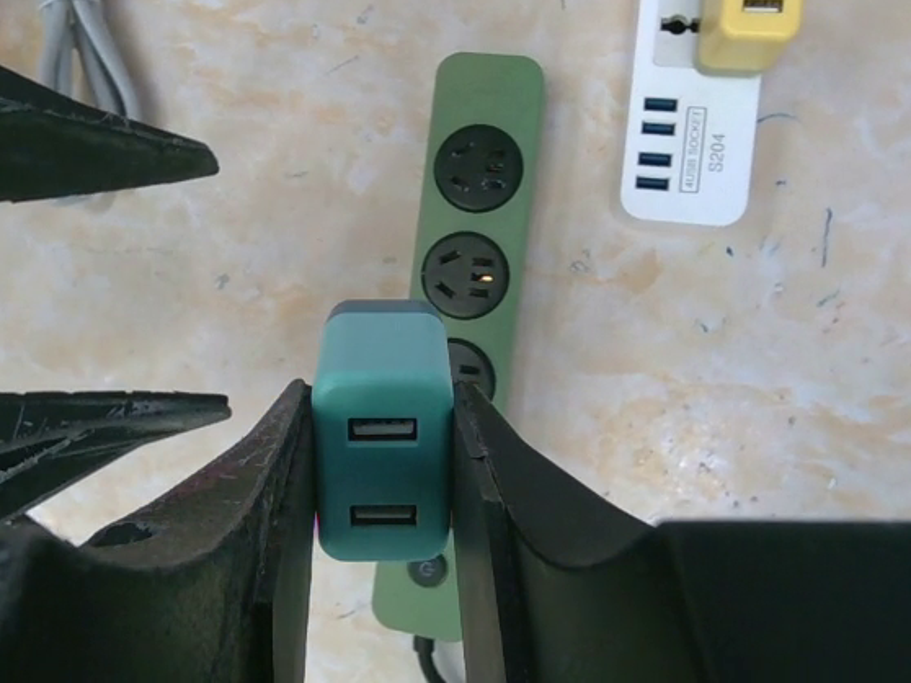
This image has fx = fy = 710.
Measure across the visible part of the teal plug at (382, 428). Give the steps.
Real size ≈ 5.2 cm
Opposite edges: (382, 301), (382, 559)
Size in pixels = 559 - 301 = 258 px
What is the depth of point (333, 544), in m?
0.133
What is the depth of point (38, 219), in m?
0.368
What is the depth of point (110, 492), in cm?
36.2
